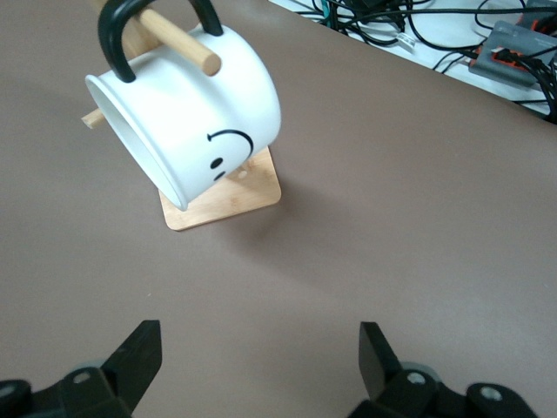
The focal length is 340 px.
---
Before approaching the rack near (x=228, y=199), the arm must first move 62 mm to the left and 54 mm up.
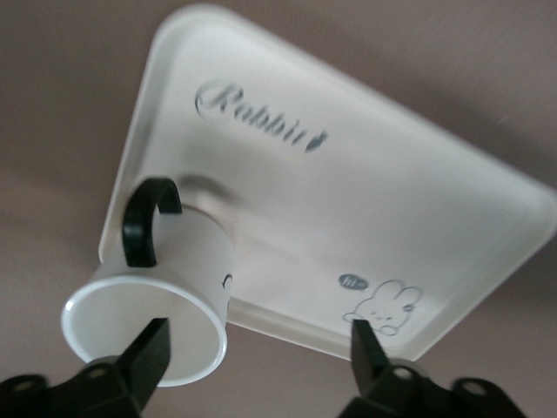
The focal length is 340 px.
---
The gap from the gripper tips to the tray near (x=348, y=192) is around 126 mm.
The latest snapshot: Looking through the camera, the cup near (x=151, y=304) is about 245 mm away.
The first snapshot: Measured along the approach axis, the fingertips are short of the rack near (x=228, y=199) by 301 mm.
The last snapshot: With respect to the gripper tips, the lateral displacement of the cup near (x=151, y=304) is 84 mm to the left.
